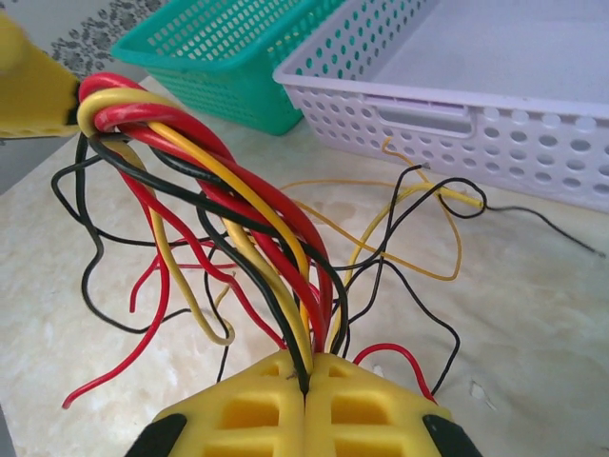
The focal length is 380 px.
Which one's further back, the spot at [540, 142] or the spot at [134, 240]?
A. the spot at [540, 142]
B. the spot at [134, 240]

B.

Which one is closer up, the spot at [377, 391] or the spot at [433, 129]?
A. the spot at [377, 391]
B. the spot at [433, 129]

A.

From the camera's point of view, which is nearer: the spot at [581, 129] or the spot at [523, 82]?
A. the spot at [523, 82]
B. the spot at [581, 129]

B.

